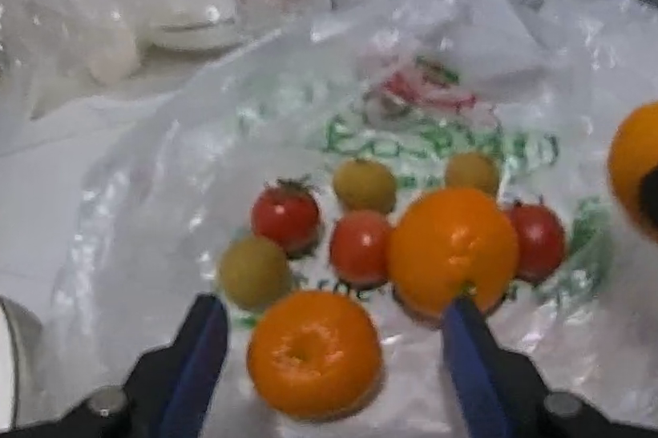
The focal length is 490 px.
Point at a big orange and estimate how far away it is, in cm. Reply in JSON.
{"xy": [454, 245], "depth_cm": 14.7}
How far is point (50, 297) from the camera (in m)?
0.199
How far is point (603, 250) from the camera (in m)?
0.173
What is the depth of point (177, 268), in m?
0.166
